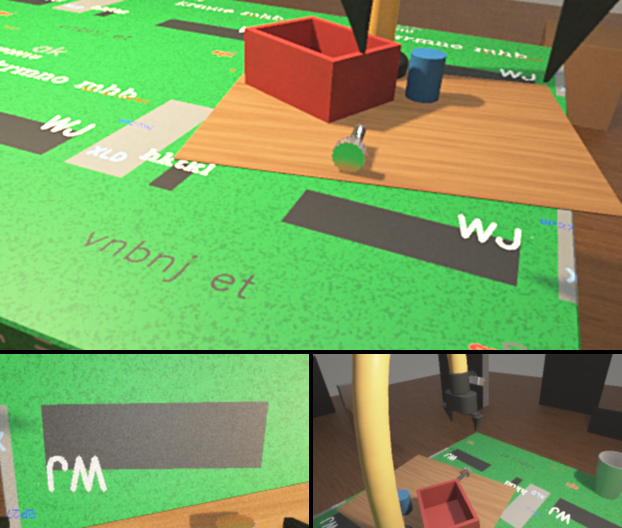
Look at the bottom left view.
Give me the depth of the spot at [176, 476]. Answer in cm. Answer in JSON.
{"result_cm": 25.7}
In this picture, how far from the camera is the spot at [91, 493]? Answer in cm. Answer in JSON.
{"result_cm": 25.4}
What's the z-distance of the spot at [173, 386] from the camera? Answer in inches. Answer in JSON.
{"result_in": 9.5}
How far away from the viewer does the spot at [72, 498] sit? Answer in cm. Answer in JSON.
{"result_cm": 25.4}
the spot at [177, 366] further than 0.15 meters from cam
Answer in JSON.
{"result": true}
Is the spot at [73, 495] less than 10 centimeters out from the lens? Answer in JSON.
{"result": false}
